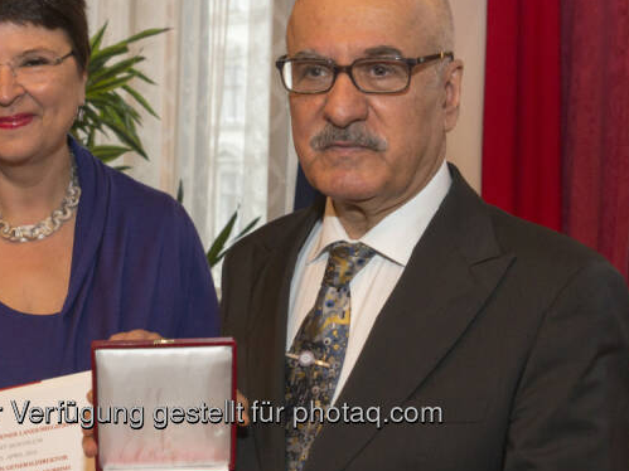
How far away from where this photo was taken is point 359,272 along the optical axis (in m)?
1.49

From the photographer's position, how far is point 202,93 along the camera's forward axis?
456cm

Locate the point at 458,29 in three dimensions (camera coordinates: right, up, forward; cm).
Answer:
(41, 59, 316)

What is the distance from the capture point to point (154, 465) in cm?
133

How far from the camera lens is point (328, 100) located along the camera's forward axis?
1433 mm

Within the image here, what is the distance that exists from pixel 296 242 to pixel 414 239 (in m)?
0.20

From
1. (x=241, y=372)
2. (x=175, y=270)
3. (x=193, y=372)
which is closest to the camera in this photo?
(x=193, y=372)

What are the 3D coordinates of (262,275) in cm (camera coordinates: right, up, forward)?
(-8, -6, 160)

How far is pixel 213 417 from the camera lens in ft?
4.26

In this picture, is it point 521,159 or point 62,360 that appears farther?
point 521,159

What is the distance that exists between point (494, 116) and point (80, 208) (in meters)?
1.67

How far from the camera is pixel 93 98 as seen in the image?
3.68 meters

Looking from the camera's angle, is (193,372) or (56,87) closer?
(193,372)

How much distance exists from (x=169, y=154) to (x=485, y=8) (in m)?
1.80

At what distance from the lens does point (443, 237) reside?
144 cm

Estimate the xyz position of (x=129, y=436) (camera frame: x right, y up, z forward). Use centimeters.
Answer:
(-23, -25, 130)

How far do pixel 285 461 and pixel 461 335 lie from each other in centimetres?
29

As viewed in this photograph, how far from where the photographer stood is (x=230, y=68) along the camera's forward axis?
445 centimetres

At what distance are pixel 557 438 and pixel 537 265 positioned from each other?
8.8 inches

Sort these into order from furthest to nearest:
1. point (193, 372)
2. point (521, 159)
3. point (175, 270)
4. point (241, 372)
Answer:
1. point (521, 159)
2. point (175, 270)
3. point (241, 372)
4. point (193, 372)

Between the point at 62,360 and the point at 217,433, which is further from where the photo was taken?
the point at 62,360

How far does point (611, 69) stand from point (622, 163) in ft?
0.88

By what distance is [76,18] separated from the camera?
1.78 m
